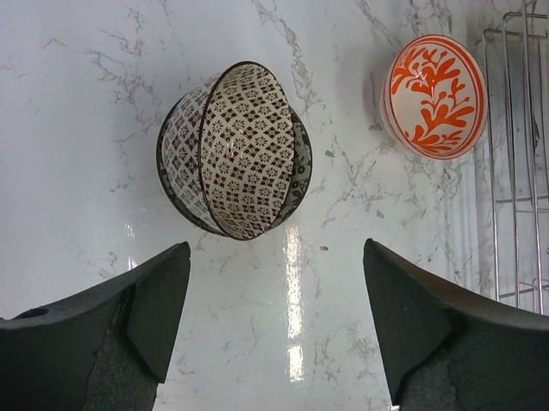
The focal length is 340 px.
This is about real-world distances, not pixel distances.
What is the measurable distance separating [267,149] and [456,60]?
0.697 ft

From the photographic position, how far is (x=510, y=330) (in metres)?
0.054

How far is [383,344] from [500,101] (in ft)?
1.357

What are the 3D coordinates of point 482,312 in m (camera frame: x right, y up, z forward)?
(0.043, -0.023, 0.071)

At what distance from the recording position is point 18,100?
0.831ft

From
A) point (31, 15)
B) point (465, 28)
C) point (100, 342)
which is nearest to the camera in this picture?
point (100, 342)

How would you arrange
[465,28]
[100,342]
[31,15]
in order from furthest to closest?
[465,28] > [31,15] > [100,342]

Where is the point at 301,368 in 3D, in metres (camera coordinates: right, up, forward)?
(0.022, -0.159, 0.329)

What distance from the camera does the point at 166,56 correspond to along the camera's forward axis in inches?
11.30

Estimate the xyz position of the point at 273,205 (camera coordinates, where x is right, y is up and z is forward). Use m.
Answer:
(-0.005, 0.001, 0.266)

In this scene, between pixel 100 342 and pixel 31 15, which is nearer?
pixel 100 342

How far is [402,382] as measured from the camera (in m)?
0.102

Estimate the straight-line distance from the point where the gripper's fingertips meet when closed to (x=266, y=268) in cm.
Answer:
17.2

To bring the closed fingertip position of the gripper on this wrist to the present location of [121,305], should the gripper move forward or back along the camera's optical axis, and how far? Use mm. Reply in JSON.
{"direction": "back", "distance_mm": 64}

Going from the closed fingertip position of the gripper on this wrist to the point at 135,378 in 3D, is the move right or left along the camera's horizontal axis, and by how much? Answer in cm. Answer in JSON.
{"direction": "left", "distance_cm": 3.8}

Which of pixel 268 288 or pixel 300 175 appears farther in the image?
pixel 268 288

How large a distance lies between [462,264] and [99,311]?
16.12 inches

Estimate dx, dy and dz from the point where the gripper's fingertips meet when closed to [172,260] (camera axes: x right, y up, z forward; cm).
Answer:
(-3.8, -0.2, -2.4)

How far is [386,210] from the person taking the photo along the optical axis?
1.175 ft

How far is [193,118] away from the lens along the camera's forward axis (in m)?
0.181

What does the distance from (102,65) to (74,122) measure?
0.170ft

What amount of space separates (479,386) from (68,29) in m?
0.336

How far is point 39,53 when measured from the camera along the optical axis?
25.7 centimetres

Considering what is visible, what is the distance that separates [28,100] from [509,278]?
535 millimetres

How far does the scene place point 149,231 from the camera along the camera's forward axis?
0.284m

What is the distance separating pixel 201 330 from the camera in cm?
29.8

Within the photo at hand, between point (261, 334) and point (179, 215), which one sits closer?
point (179, 215)
